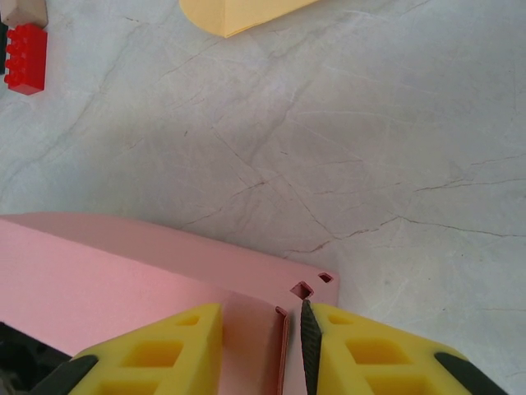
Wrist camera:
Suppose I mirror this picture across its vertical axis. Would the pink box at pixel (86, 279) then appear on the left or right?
right
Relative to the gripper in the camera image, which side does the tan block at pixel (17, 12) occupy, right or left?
left
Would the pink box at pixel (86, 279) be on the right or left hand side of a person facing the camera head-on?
right
